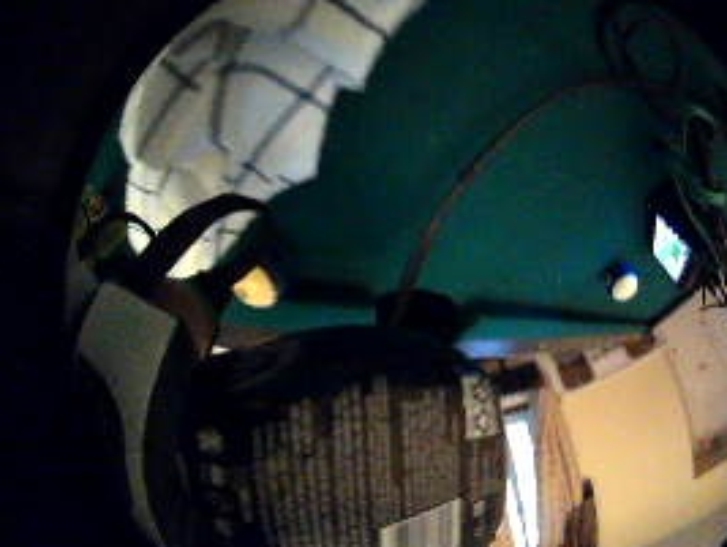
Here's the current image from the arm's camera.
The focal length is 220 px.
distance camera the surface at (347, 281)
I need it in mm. Its depth is about 220 millimetres.
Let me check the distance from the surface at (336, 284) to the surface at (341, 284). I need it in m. roughly 0.005 metres
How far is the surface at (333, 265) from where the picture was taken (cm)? That's 20.7 centimetres.
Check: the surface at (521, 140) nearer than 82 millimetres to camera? no
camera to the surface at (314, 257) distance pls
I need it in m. 0.201 metres or so.
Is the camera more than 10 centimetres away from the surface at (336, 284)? yes
